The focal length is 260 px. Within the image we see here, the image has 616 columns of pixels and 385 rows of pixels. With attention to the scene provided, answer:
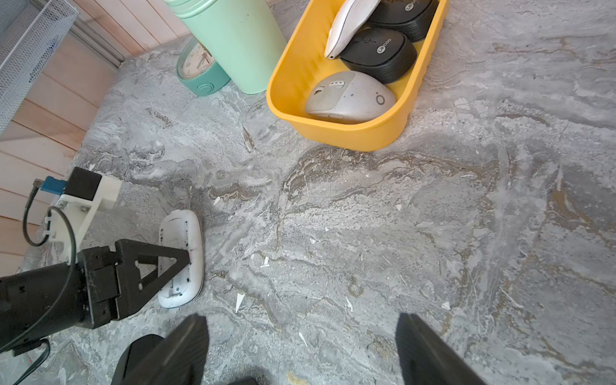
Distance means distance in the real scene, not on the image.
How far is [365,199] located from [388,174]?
0.114 ft

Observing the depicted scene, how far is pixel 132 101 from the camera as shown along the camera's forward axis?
58.0cm

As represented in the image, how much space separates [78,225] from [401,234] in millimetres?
321

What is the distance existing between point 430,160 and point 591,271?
13.6cm

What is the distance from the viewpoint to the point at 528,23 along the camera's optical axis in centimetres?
27.5

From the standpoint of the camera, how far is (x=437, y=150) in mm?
269

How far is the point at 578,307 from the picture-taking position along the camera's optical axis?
192mm

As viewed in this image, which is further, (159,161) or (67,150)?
(67,150)

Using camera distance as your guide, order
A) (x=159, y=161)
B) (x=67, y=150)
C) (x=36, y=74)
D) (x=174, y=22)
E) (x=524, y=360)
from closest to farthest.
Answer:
(x=524, y=360) < (x=159, y=161) < (x=36, y=74) < (x=174, y=22) < (x=67, y=150)

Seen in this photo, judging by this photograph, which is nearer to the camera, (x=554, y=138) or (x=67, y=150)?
(x=554, y=138)

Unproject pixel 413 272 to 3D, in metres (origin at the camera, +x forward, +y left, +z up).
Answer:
(0.240, -0.093, -0.065)

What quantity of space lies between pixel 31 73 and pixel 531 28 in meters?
0.80

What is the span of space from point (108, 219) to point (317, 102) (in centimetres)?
41.1

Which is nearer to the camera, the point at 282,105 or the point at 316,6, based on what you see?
the point at 282,105

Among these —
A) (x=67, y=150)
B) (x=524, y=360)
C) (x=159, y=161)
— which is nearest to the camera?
(x=524, y=360)

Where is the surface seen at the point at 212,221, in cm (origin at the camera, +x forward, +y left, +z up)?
(35.7, 13.0, -3.5)

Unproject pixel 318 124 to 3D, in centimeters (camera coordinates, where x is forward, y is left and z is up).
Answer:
(25.6, -1.0, 6.3)

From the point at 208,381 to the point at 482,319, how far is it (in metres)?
0.27

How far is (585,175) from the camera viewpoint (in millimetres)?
215

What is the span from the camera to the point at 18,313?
0.690ft

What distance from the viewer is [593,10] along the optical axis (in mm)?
253

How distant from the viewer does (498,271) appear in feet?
0.71

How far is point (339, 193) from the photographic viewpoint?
296mm
